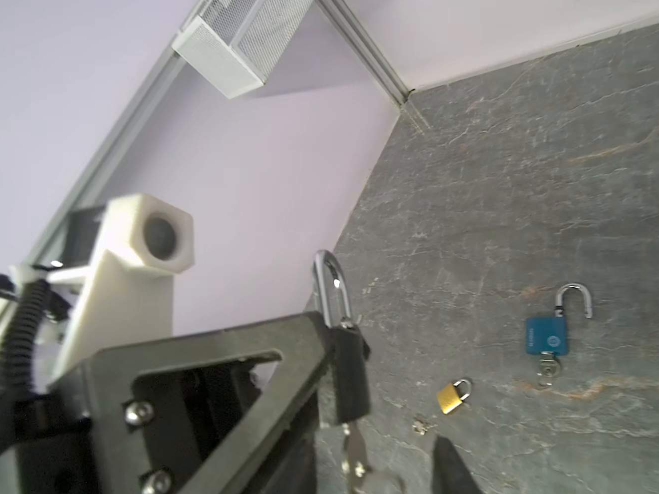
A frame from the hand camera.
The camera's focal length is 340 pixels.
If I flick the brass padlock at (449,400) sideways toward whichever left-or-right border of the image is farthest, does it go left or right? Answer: left
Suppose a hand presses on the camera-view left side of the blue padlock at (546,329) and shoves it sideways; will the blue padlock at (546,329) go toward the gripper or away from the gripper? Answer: away from the gripper
